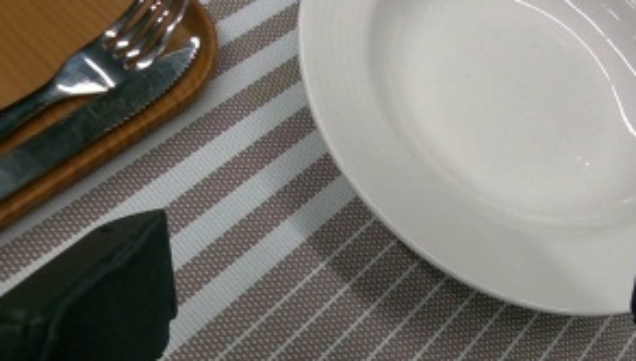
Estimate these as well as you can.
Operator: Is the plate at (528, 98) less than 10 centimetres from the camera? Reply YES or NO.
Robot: NO
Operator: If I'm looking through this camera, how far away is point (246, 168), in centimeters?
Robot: about 19.5 centimetres
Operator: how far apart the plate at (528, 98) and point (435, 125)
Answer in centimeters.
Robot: about 5.2 centimetres
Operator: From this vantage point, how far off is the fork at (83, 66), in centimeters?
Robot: about 19.6 centimetres
